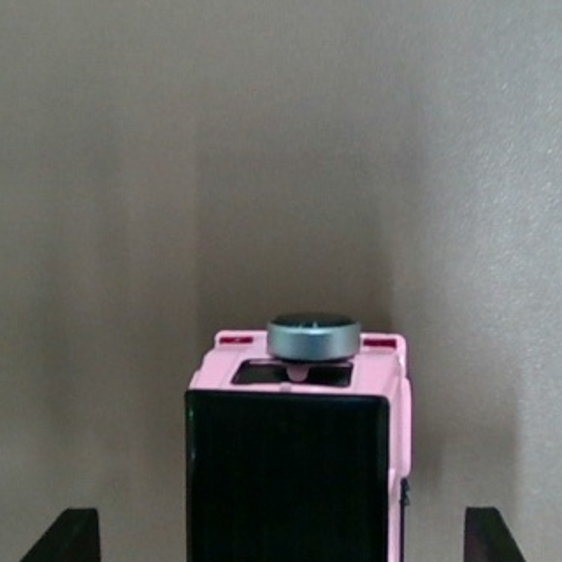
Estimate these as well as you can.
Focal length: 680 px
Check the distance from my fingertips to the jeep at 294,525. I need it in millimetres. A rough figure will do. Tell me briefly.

About 31 mm straight-line.

